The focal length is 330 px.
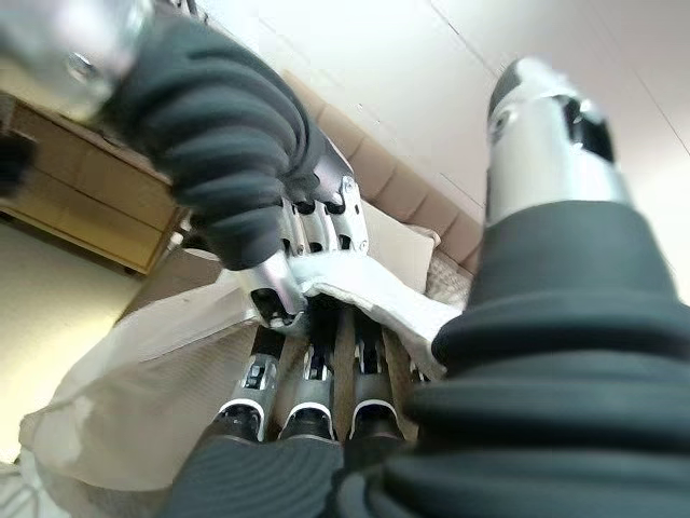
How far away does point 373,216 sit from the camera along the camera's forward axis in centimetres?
133.1

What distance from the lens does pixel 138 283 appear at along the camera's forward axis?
1.052 meters

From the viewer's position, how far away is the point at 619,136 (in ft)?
5.347
